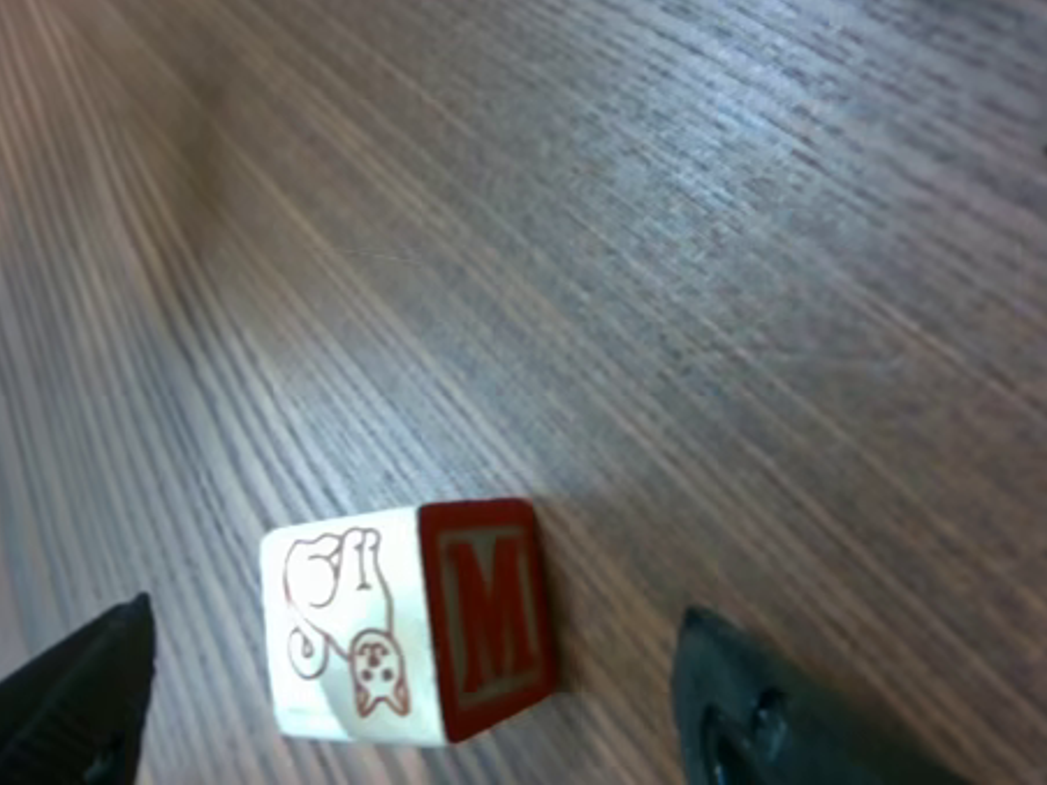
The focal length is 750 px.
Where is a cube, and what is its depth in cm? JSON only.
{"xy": [404, 589], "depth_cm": 9.6}
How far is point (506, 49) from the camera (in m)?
0.134
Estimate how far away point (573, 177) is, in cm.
12.2
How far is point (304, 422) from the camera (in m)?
0.154
